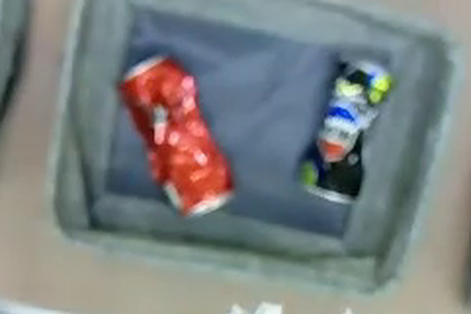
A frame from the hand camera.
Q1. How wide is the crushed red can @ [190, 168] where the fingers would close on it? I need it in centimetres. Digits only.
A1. 4.8

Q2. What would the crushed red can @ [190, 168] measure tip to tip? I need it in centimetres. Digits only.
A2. 12.7

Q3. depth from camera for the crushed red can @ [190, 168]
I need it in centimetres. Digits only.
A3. 55.6

